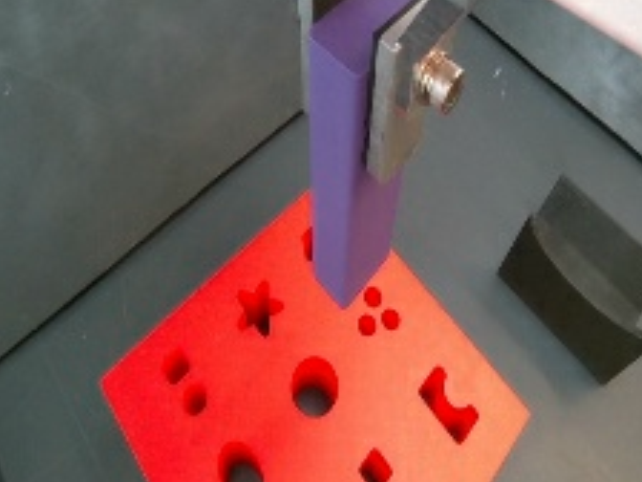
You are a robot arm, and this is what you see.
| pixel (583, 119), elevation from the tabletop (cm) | 0.0 |
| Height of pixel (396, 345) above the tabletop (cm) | 4.9 |
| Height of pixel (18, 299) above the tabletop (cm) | 2.2 |
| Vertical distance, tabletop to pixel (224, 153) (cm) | 1.6 |
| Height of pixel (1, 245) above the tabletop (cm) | 5.0 |
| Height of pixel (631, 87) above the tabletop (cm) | 5.0 |
